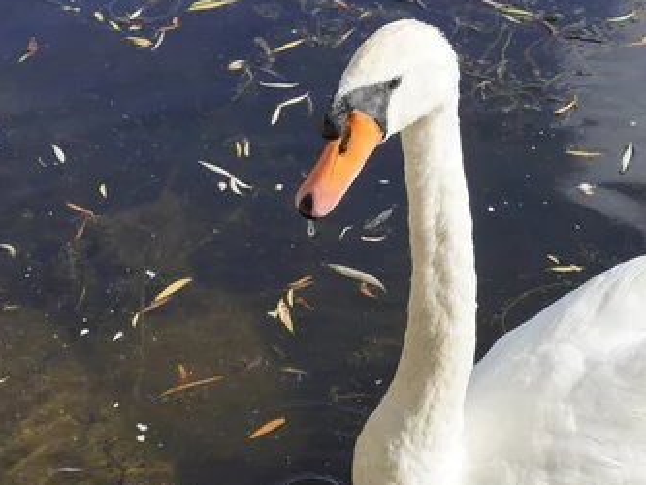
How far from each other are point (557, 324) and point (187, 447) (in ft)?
5.43

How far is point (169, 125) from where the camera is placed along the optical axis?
727 cm

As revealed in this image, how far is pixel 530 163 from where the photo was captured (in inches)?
262

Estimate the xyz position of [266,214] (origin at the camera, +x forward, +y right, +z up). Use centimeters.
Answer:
(656, -29, 15)

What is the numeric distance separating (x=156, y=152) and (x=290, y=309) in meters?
1.57

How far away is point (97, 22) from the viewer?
8.22 metres

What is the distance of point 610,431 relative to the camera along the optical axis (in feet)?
14.3

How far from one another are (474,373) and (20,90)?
3920 millimetres

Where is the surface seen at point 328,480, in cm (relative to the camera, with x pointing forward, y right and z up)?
(506, 2, -94)

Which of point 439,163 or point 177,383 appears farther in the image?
point 177,383

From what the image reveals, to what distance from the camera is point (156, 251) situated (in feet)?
21.2

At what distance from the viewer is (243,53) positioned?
7.77 meters

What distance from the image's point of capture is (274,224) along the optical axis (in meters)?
6.50

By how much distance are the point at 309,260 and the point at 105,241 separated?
108 cm

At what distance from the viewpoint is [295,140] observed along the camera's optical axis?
7009 millimetres

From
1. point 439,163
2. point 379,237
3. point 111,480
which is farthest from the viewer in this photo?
point 379,237

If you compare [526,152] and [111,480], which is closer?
[111,480]

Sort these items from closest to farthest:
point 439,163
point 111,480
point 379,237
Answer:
point 439,163, point 111,480, point 379,237

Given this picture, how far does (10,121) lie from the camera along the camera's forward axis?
745cm

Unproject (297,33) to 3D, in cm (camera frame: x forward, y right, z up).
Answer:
(785, -15, 129)

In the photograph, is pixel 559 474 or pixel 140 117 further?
pixel 140 117

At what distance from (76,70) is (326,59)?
153 centimetres

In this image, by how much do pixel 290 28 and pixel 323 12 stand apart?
266 millimetres
